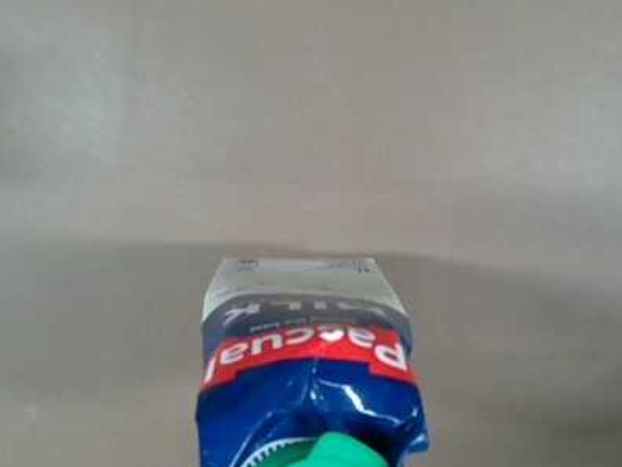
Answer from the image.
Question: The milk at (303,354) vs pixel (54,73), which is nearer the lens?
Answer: the milk at (303,354)

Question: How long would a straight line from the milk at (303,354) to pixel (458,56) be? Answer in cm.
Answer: 28.0 centimeters

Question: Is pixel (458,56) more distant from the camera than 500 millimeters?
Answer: no

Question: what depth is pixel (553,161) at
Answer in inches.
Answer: 14.7 inches

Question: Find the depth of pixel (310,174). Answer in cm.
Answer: 37.6 centimeters

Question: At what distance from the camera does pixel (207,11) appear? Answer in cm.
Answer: 36.5 centimeters

